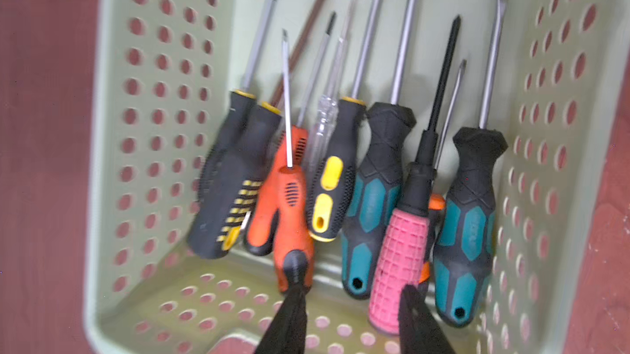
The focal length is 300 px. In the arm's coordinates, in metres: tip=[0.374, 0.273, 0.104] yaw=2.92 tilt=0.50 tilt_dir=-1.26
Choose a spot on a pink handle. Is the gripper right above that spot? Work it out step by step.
Pink handle: pixel (397, 260)
Spot straight below the gripper: (391, 240)
Error right in the image ≈ 0.004 m
Error up in the image ≈ -0.008 m
Image right, in the arm's axes = (cos(yaw), sin(yaw)) = (cos(2.92), sin(2.92)) = (-0.976, 0.220)
Image up, in the arm's axes = (-sin(yaw), cos(yaw)) = (-0.220, -0.976)
Move = error right × image right + error up × image up = 0.004 × (-0.976, 0.220) + (-0.008) × (-0.220, -0.976) = (-0.002, 0.009) m
Goal = tip + move = (0.374, 0.273) + (-0.002, 0.009) = (0.372, 0.282) m
Distance to move = √((-0.002)² + 0.009²) = 0.009 m
Lined up (within 0.02 m)? 0.009 < 0.02, so yes
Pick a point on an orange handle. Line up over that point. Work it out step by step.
Orange handle: pixel (287, 205)
Spot straight below the gripper: (391, 240)
Error right in the image ≈ -0.065 m
Error up in the image ≈ 0.010 m
Image right, in the arm's axes = (cos(yaw), sin(yaw)) = (cos(2.92), sin(2.92)) = (-0.976, 0.220)
Image up, in the arm's axes = (-sin(yaw), cos(yaw)) = (-0.220, -0.976)
Move = error right × image right + error up × image up = -0.065 × (-0.976, 0.220) + 0.010 × (-0.220, -0.976) = (0.061, -0.024) m
Goal = tip + move = (0.374, 0.273) + (0.061, -0.024) = (0.435, 0.249) m
Distance to move = √(0.061² + (-0.024)²) = 0.066 m
Lined up to begin with (within 0.02 m)? 0.066 ≥ 0.02, so no
